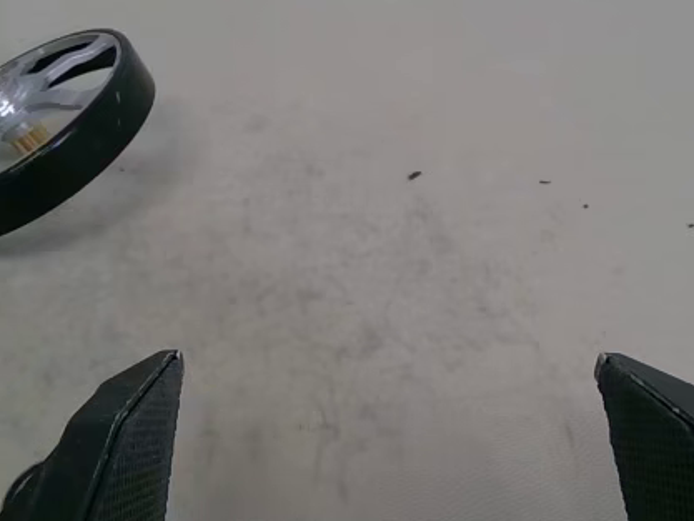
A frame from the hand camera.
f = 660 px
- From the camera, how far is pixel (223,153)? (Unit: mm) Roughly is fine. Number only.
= 213
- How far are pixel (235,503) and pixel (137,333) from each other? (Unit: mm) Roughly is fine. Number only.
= 54
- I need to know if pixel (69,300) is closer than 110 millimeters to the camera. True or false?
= False.
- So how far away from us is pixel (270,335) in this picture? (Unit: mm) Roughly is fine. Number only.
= 154
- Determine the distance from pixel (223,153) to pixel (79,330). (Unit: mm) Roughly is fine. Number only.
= 80
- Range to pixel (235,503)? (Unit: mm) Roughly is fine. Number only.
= 122
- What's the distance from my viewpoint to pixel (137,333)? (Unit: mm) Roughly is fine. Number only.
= 156
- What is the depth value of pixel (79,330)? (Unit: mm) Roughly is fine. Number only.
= 158
